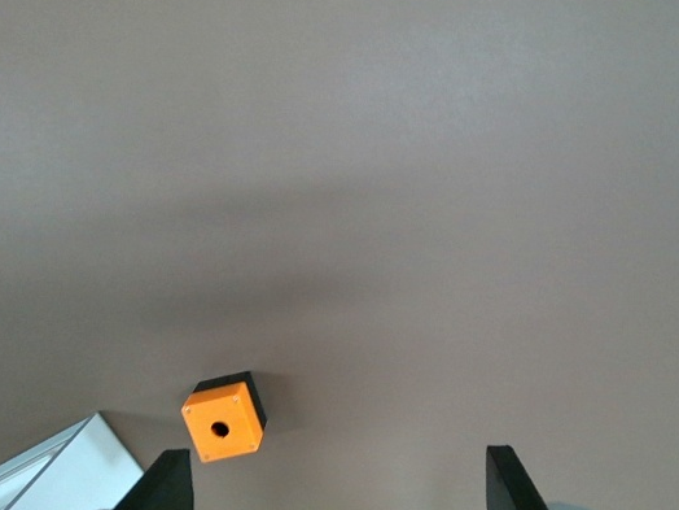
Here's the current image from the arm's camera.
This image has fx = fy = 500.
Input: Can you tell if pixel 490,400 is more than 45cm away from the camera?
Output: Yes.
Input: Please tell me the depth of pixel 391,22 as seen from the camera. Give it in cm. Digits only.
Output: 53.8
Input: What is the depth value of pixel 285,404 in cm? Digits only.
Output: 65.3
Input: Find out if pixel 239,253 is farther than 100cm from the camera
Output: No.
Input: Which sits in front relative to the camera, pixel 49,48 or pixel 272,476?
Output: pixel 49,48
Input: distance camera pixel 658,112
Give it in cm. Digits only.
Output: 54.4
Input: Length of the straight line joining pixel 49,48 and pixel 272,476 in cm? Digits only.
Output: 58.0
Input: how far apart pixel 239,253 and pixel 391,22
Give it in cm. Digits only.
Output: 31.0
